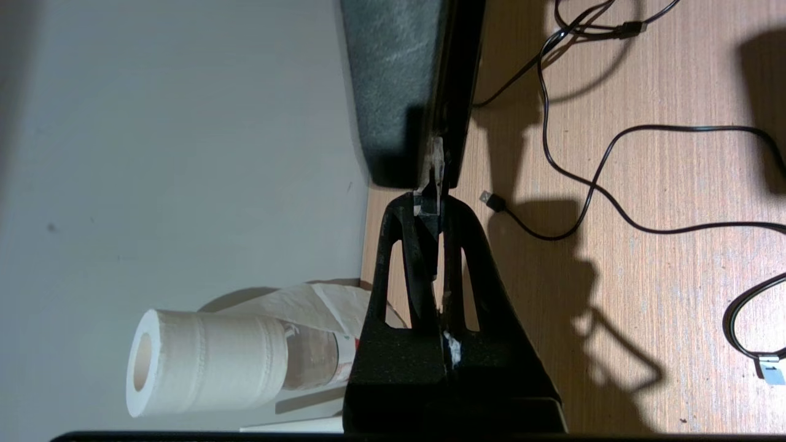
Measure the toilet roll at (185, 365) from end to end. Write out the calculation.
Real size ≈ 12.4 cm
Opposite edges: (128, 362), (285, 371)
Size in pixels = √((285 - 128)² + (371 - 362)²) = 157 px
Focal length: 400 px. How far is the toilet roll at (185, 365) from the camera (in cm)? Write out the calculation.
Depth = focal length · real size / size in pixels = 400 · 12.4 / 157 = 31.6 cm
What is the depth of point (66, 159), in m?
0.344
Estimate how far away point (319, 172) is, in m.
0.552
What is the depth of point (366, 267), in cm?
56.8
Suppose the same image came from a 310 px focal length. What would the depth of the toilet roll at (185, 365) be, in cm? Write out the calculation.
Depth = focal length · real size / size in pixels = 310 · 12.4 / 157 = 24.5 cm
